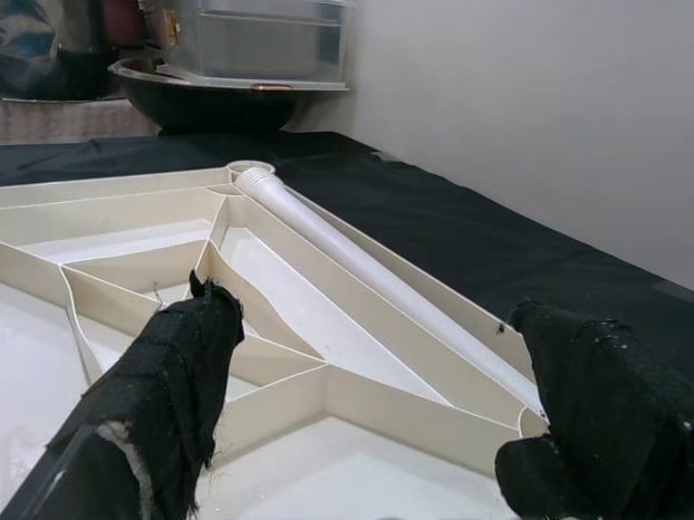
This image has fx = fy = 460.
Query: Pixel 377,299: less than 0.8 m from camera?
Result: yes
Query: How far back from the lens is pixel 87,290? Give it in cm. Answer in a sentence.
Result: From the viewpoint of this photo, pixel 87,290 is 30.0 cm away.
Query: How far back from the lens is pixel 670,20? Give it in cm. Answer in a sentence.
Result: From the lens, pixel 670,20 is about 44.7 cm away.
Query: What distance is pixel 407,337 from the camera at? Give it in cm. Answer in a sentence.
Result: In this image, the depth of pixel 407,337 is roughly 29.8 cm.
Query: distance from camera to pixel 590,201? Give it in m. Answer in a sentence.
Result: Measured from the camera, pixel 590,201 is 0.536 m away.
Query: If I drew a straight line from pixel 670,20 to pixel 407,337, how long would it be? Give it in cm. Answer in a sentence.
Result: The actual distance between pixel 670,20 and pixel 407,337 is close to 42.6 cm.
